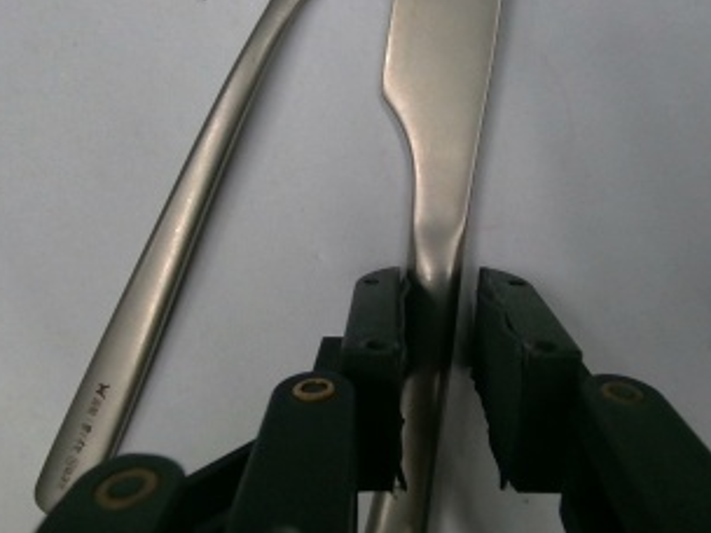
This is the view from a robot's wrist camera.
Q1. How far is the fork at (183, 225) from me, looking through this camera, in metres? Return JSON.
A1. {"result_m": 0.108}

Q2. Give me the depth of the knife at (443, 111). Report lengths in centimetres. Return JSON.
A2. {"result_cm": 9.9}

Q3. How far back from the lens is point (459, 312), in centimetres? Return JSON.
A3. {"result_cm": 9.3}

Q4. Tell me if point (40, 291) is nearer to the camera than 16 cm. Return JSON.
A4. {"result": true}

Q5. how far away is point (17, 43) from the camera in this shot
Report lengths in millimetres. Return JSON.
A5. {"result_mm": 105}

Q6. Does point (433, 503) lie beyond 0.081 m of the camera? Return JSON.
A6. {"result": true}

